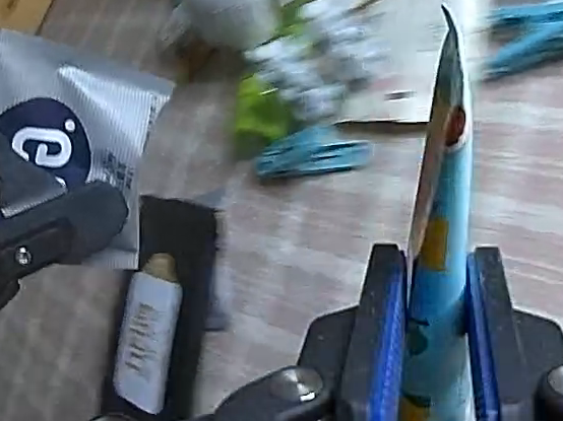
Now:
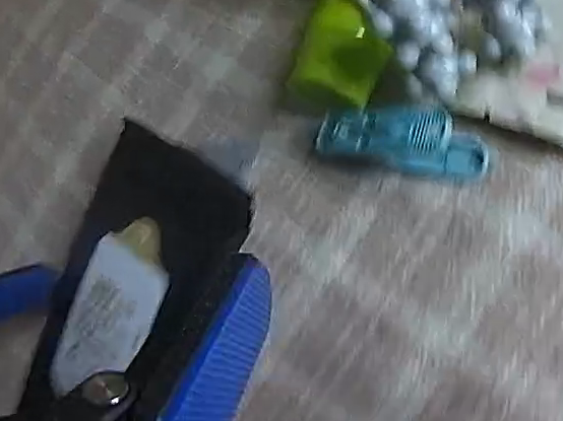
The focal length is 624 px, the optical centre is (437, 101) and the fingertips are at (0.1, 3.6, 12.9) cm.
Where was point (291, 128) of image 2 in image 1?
[245, 170]
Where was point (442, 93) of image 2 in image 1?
[321, 113]
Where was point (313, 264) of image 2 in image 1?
[272, 253]
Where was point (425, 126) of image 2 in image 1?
[320, 138]
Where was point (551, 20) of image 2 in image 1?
[389, 46]
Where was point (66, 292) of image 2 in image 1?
[116, 324]
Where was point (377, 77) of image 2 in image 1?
[286, 117]
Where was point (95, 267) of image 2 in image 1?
[132, 299]
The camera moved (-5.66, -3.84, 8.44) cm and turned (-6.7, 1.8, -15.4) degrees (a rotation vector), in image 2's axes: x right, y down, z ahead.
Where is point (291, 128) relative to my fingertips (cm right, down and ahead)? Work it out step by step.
In image 1: (245, 170)
Lens distortion: small
With the camera's turn undone = (245, 170) rotated by (6.7, -1.8, 15.4) degrees = (222, 41)
Shift in y = 41 - 128 = -87 px
Pixels from centre = 41 - 101 = -60 px
Depth = (focal length · move down - pixels from centre · move ahead) / shift = (624 · (-3.84) - (-60) · 8.44) / (-87) = (-2396.16 - (-506.4)) / (-87) = -1889.76 / (-87) = 21.7 cm
Right of the camera = (x - centre x) · depth / focal length = (291 - 437) · 21.7 / 624 = -5.1 cm
Down from the camera = (y - centre y) · depth / focal length = (128 - 101) · 21.7 / 624 = 0.9 cm
From the fingertips = (right, down, depth) - fingertips = (-5.1, 0.9, 21.7) - (0.1, 3.6, 12.9) = (-5.2, -2.7, 8.8) cm
Between the fingers? no
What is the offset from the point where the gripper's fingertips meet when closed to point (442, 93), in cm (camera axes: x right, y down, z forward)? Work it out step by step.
In image 1: (321, 113)
Lens distortion: small
With the camera's turn undone = (321, 113) rotated by (6.7, -1.8, 15.4) degrees = (311, 6)
Shift in x = 311 - 442 = -131 px
Pixels from centre = 311 - 437 = -126 px
Depth = (focal length · move right - pixels from centre · move ahead) / shift = (624 · (-5.66) - (-126) · 8.44) / (-131) = (-3531.84 - (-1063.44)) / (-131) = -2468.4 / (-131) = 18.8 cm
Right of the camera = (x - centre x) · depth / focal length = (442 - 437) · 18.8 / 624 = 0.2 cm
Down from the camera = (y - centre y) · depth / focal length = (93 - 101) · 18.8 / 624 = -0.2 cm
From the fingertips = (right, down, depth) - fingertips = (0.2, -0.2, 18.8) - (0.1, 3.6, 12.9) = (0.1, -3.8, 5.9) cm
Between the fingers? no
